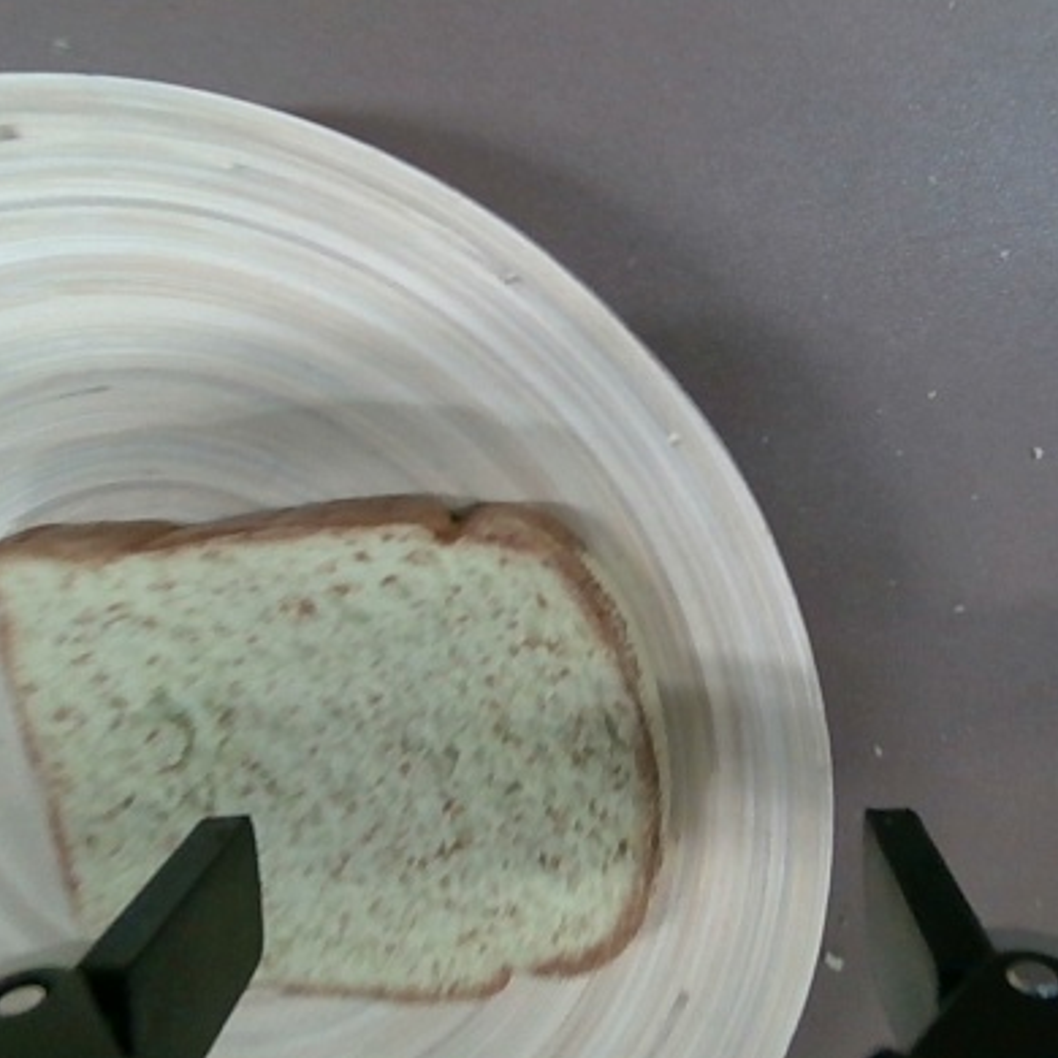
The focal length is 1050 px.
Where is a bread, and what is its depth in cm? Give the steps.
Pixel: (397, 679)
Opposite edges: (303, 508), (343, 992)
Size in the image = sqrt((343 - 303)**2 + (992 - 508)**2) = 486 px
Actual size ~ 11.1 cm
Distance = focal length * actual size / size in the image = 1050 * 11.1 / 486 = 24.0 cm
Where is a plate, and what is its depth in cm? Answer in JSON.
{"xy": [55, 297], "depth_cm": 21.2}
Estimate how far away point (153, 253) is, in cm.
20.6
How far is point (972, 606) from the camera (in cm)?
23.7
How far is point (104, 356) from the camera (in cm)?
21.9
